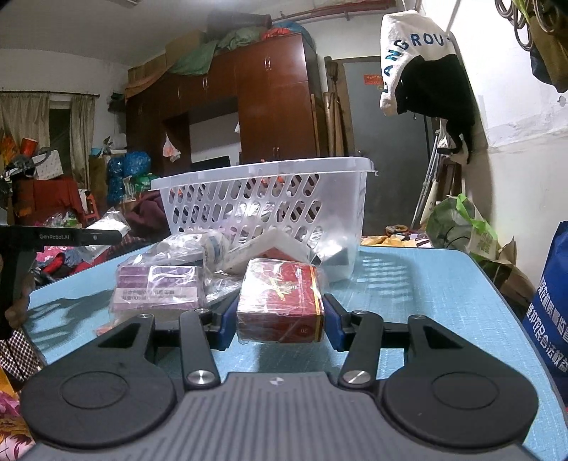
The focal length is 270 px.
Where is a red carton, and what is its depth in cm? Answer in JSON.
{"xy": [280, 305], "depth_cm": 11.7}
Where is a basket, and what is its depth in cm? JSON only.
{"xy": [269, 202], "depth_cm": 26.8}
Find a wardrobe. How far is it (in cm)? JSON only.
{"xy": [269, 103], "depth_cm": 237.7}
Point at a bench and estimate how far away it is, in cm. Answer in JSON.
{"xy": [426, 298], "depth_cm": 22.0}
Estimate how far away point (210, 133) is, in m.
3.208
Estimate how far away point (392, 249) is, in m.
0.370
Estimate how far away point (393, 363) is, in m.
0.145
